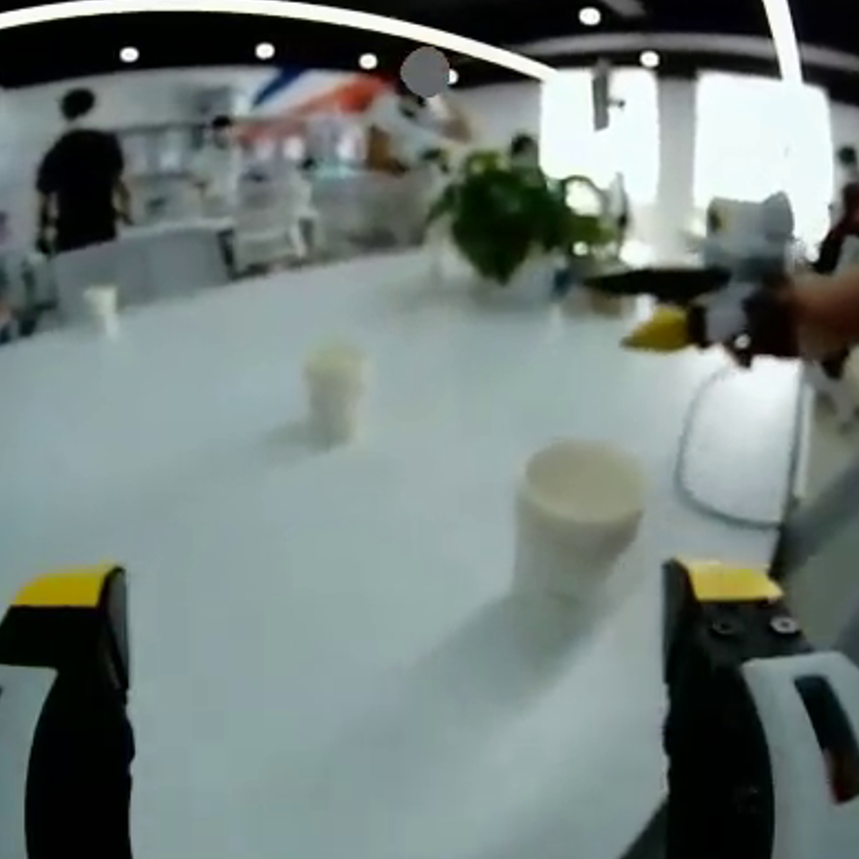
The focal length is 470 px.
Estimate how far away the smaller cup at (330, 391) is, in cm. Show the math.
Real span ≈ 5.9 cm
Opposite edges: (308, 391), (364, 391)
Apparent span = 364 - 308 = 56 px
Distance = focal length · real span / apparent span = 470 · 5.9 / 56 = 49.5 cm
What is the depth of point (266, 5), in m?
3.49
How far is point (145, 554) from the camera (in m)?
0.34
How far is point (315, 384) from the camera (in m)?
0.50
